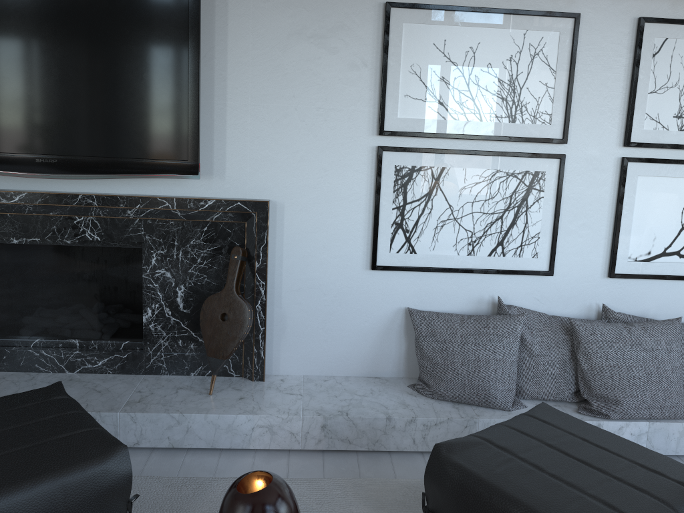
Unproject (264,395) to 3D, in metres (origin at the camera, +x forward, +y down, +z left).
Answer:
(2.37, 0.65, 0.31)

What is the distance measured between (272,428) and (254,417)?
3.1 inches

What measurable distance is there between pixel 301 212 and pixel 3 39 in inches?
50.7

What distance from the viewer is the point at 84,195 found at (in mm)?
2341

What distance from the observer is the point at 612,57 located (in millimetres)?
2441

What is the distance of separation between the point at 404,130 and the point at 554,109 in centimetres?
63

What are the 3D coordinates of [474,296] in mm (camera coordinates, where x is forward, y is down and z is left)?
(2574, 279, -577)

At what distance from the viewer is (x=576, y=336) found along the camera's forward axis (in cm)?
241

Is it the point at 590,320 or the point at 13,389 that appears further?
the point at 590,320

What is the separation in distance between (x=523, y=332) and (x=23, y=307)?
6.87ft

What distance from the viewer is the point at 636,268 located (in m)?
2.57

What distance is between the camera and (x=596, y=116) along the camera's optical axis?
2477mm

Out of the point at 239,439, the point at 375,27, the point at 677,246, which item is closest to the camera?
the point at 239,439

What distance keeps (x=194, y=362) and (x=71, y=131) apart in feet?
3.46

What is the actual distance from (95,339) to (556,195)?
6.75ft

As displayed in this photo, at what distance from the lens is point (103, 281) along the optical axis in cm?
249

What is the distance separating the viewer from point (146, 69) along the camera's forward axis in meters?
2.24

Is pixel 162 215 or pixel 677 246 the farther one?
pixel 677 246

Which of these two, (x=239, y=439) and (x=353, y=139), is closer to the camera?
(x=239, y=439)

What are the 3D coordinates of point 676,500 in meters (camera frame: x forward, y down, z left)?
(1.40, 0.63, -0.79)

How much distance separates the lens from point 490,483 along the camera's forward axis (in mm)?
1455

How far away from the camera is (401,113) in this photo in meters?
2.41

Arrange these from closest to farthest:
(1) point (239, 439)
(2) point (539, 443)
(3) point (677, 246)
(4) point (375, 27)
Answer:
(2) point (539, 443), (1) point (239, 439), (4) point (375, 27), (3) point (677, 246)
